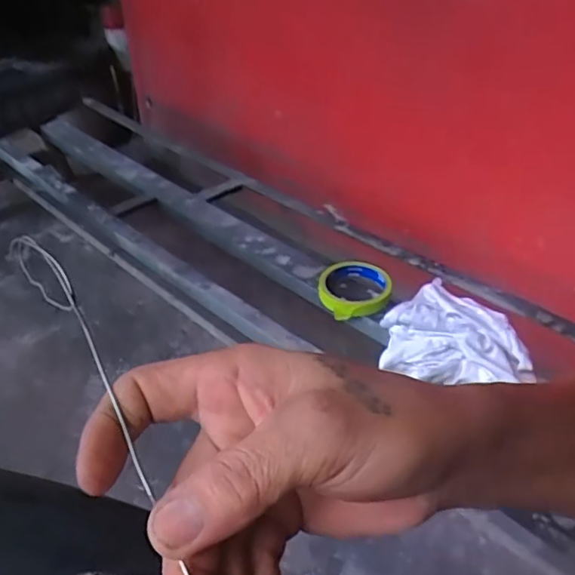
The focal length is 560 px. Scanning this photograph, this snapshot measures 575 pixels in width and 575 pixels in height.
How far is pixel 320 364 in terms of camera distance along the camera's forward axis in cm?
21.3

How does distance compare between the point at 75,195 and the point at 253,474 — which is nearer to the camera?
the point at 253,474

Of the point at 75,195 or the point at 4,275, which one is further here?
the point at 4,275

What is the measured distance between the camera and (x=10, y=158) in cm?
112.0

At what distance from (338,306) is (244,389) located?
486 millimetres

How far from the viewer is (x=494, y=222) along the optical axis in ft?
2.90

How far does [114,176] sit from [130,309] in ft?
1.33

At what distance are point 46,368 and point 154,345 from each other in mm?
214

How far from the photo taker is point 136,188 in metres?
1.01

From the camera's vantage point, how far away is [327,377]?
0.684ft

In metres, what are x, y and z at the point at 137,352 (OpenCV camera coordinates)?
(-0.312, 0.136, 1.178)

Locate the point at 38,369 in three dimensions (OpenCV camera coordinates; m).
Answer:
(-0.490, 0.161, 1.114)

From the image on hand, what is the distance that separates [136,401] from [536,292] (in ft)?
3.10

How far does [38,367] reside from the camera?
1123 millimetres

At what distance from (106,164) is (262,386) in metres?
0.96

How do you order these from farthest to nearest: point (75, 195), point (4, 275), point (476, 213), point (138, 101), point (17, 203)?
point (138, 101) > point (17, 203) > point (4, 275) > point (75, 195) > point (476, 213)

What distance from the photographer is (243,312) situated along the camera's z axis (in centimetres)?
70.6

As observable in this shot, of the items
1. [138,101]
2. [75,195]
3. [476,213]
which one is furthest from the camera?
[138,101]

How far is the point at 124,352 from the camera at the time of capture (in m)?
1.18

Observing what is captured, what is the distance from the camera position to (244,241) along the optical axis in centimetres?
84.6

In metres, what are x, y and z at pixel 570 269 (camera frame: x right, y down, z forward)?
(0.444, -0.029, 0.887)

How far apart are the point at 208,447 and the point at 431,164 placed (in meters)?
0.70

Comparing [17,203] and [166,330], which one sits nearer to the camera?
[166,330]
